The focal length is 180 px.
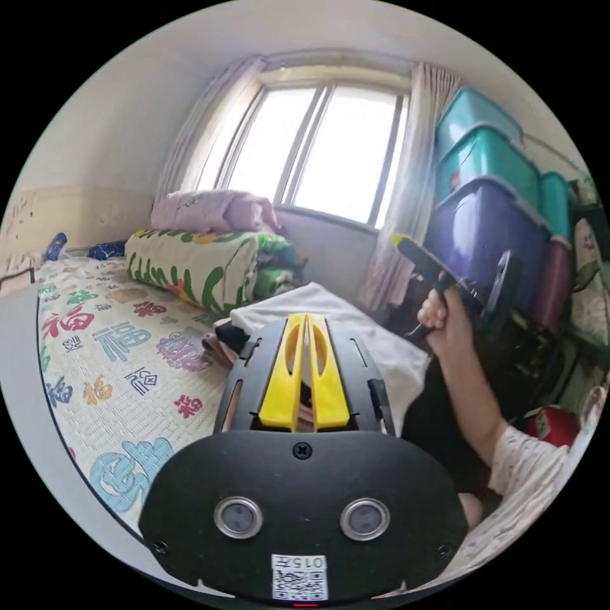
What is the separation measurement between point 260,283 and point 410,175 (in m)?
1.194

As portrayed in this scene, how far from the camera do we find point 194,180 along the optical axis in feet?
4.351

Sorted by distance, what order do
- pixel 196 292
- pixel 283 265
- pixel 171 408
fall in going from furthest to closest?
1. pixel 283 265
2. pixel 196 292
3. pixel 171 408

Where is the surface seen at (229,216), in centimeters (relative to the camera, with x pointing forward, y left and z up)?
(79.1, 41.1, 48.7)

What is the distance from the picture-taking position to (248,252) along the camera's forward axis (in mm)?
689

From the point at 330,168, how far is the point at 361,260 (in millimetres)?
1032

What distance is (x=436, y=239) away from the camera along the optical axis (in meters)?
0.819

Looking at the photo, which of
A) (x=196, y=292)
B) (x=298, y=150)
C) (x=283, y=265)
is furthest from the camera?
(x=298, y=150)

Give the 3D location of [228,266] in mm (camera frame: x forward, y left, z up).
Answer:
(665, 325, 181)

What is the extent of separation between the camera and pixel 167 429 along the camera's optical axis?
242mm

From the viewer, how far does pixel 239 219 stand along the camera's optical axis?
0.801 metres

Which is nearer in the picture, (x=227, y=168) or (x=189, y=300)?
(x=189, y=300)

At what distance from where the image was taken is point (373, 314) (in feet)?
3.714

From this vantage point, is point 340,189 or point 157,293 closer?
point 157,293

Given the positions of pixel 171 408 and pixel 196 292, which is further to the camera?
pixel 196 292

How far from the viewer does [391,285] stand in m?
1.016

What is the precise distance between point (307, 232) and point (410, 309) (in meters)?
0.954

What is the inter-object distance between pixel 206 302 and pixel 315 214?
3.508ft

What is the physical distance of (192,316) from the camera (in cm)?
71.9

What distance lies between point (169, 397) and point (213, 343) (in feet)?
0.618

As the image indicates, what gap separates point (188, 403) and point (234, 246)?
0.606m

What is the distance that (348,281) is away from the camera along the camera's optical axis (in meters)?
1.311

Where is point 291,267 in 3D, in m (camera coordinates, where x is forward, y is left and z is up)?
(1.127, 0.113, 0.282)
